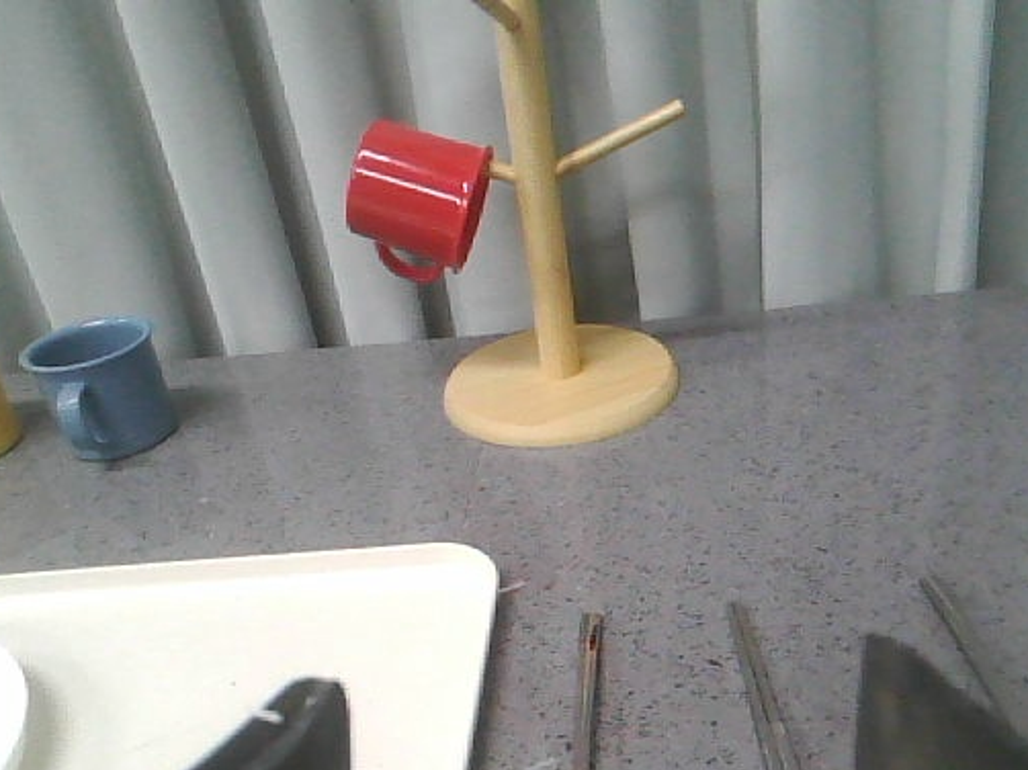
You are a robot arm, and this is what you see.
If someone viewed this photo upside down, would the red mug look higher than the handle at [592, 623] to them? no
Which one, the handle or the red mug, is not the rightmost of the two? the red mug
Could the gripper sweep through the whole left half of the photo and hit the part of the tray at [148, 660]? yes
Suppose the red mug is rotated so it points at the handle. Does it then point right or left in the camera's view? right
Which way, right or left, should the tray at [148, 660] be pushed, as seen from the camera, to bring it to the middle of the picture? right
Viewed upside down, would the red mug look higher in the photo than the handle? no
